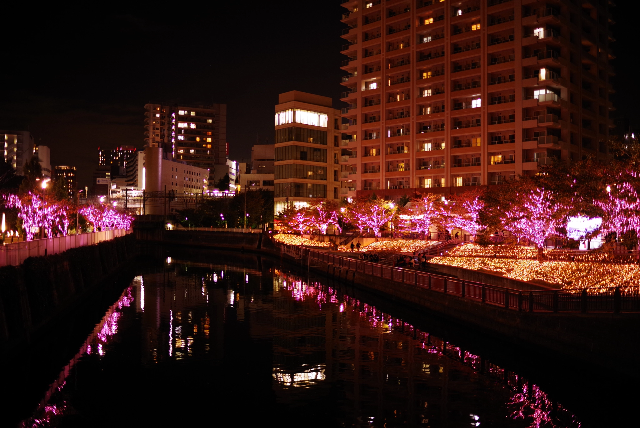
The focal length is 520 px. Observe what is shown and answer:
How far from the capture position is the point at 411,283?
112 ft

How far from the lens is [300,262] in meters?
63.0

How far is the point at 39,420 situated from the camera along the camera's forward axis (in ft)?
53.0

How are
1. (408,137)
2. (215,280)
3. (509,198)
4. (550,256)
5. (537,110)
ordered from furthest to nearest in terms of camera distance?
1. (408,137)
2. (537,110)
3. (215,280)
4. (509,198)
5. (550,256)

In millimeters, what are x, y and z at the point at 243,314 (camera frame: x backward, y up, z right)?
(-33750, -6519, -4985)

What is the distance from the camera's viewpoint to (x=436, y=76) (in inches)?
2997

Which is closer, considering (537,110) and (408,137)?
(537,110)

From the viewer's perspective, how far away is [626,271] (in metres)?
27.5

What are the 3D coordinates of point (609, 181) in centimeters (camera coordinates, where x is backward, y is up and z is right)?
(-3159, 198, 1761)

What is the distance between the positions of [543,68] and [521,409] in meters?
59.7

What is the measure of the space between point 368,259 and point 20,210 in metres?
33.1

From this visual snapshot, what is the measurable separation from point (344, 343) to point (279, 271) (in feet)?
116

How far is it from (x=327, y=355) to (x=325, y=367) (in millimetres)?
1895

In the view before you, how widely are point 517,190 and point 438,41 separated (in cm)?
4113

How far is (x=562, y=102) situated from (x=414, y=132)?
67.1ft

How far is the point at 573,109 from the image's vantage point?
70.4 meters

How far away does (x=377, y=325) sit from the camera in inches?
1184

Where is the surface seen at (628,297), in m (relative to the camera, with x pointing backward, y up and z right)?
(-19.00, -3.04, 11.30)

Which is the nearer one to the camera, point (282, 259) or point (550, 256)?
point (550, 256)

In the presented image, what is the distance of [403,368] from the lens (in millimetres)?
21531

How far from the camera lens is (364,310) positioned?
3484cm

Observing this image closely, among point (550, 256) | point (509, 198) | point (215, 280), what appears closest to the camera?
point (550, 256)

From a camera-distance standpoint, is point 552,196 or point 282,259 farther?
point 282,259
